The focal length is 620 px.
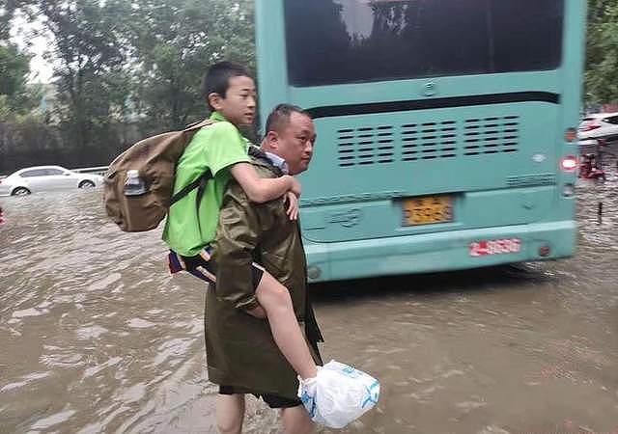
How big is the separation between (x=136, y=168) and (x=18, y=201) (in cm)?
2087

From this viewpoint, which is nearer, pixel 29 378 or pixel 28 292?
pixel 29 378

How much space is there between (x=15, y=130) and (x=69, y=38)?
21.1 feet

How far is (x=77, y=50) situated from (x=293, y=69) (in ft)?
102

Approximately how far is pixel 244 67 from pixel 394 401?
221 centimetres

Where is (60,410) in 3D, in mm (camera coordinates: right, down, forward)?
(-1547, 1205, 3889)

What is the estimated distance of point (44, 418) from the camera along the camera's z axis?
3785 millimetres

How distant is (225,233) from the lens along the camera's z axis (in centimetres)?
213

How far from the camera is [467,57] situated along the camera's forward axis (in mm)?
5152

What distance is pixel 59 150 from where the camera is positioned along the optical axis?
117 ft

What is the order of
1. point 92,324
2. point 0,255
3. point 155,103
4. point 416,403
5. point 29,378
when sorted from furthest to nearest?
point 155,103, point 0,255, point 92,324, point 29,378, point 416,403

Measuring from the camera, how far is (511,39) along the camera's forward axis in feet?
17.0

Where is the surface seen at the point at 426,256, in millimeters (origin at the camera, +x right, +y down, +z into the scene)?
(1005, 335, 5355)

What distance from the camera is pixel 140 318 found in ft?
19.2

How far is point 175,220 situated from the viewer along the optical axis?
7.64 feet

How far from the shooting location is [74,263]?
8664mm

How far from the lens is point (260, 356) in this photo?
237cm

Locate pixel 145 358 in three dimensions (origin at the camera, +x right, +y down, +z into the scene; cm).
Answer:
(-125, 108, 475)

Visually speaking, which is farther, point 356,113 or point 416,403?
point 356,113

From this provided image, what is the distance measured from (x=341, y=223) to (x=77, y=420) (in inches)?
99.2

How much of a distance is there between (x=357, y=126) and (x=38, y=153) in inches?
1340

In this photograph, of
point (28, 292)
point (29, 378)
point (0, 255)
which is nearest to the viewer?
point (29, 378)

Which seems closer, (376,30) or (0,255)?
(376,30)
